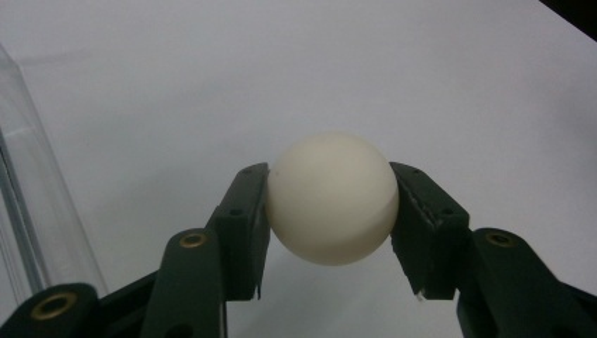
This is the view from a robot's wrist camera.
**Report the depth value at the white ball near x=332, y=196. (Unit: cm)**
Approx. 6.8 cm

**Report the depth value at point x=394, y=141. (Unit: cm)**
Approx. 22.3 cm

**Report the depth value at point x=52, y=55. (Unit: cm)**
Approx. 18.8 cm

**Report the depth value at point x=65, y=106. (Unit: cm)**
Approx. 17.3 cm

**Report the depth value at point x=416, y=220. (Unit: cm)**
Approx. 7.6 cm

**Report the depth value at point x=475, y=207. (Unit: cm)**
Approx. 21.1 cm

